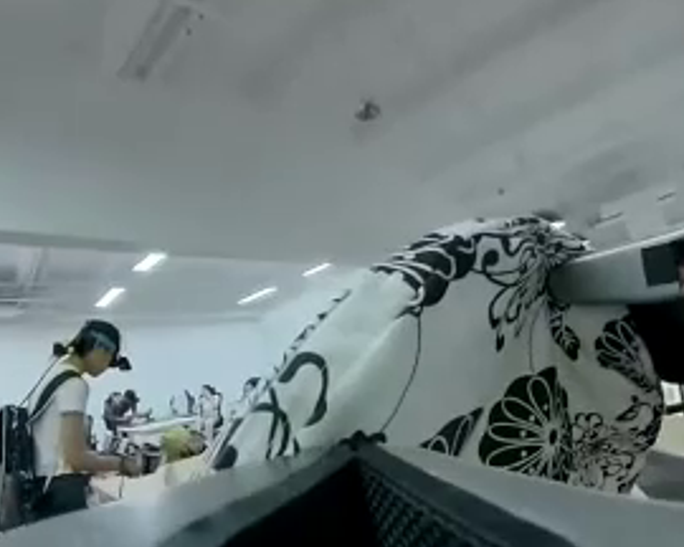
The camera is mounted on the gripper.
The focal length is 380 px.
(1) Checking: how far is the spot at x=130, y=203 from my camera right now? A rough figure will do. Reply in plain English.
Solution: The spot at x=130, y=203 sits 228 centimetres from the camera.
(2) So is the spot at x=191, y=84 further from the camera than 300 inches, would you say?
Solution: No.
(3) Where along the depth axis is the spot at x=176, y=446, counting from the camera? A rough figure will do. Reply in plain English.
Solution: The camera is separated from the spot at x=176, y=446 by 157 centimetres.
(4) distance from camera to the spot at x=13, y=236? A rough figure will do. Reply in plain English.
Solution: The spot at x=13, y=236 lies at roughly 175 centimetres from the camera.
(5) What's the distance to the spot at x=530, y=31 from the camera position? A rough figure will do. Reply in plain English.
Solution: The camera sees the spot at x=530, y=31 at a depth of 298 centimetres.
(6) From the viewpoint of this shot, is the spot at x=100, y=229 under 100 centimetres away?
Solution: No.
